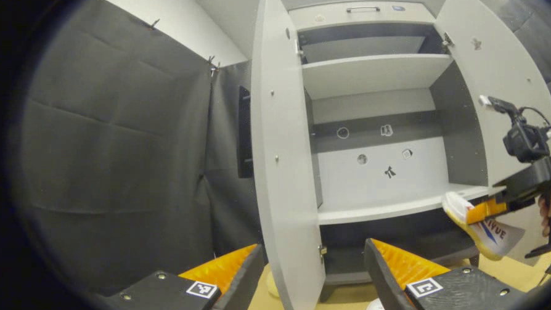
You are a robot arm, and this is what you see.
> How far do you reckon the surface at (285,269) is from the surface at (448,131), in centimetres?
They're about 67.9 cm apart.
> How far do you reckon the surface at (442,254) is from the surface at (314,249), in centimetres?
They're about 37.7 cm apart.
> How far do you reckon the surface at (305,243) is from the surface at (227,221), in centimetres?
They're about 68.1 cm apart.
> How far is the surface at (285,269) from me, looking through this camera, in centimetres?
I'd say 22.2 cm.
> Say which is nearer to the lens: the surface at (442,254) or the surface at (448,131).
The surface at (442,254) is closest.
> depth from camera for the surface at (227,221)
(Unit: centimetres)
Somewhere near 90.8 cm.
